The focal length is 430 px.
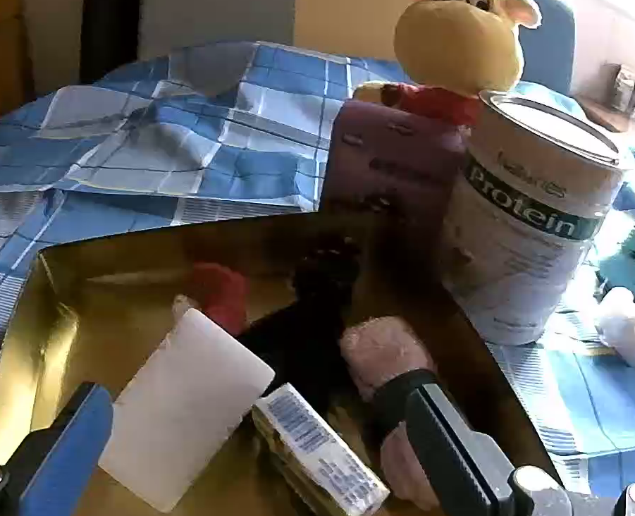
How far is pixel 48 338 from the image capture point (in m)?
0.266

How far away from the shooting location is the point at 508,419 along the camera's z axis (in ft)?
0.690

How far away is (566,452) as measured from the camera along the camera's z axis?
233 millimetres

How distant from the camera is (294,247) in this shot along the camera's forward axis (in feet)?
1.126

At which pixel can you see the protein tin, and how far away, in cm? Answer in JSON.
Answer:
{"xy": [528, 218], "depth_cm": 25.9}

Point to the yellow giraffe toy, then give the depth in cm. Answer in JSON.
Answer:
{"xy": [461, 35], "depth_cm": 28.1}

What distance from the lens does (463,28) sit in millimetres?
280

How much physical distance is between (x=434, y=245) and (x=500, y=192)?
0.309 feet

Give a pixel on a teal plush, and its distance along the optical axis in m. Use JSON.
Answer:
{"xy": [630, 266], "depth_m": 0.371}

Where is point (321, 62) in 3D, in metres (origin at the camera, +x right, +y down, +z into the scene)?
(0.016, -0.352, 0.728)

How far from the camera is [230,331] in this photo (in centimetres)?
25.8

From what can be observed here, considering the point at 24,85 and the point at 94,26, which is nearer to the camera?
the point at 94,26

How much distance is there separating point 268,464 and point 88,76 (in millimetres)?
1122

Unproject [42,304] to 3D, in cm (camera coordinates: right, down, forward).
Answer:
(-19.6, 3.3, 26.5)

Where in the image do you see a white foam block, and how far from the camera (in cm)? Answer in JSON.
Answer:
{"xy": [184, 417], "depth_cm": 19.5}

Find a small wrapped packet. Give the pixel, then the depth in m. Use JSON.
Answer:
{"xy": [321, 452], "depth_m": 0.176}

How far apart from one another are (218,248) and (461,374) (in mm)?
198

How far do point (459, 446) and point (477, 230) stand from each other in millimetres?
229

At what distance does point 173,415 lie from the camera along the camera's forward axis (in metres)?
0.193

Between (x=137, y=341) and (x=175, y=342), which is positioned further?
(x=137, y=341)

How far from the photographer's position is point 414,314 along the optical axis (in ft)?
1.021

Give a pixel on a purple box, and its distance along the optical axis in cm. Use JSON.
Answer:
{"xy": [392, 159], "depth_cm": 32.9}

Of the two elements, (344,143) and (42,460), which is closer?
(42,460)
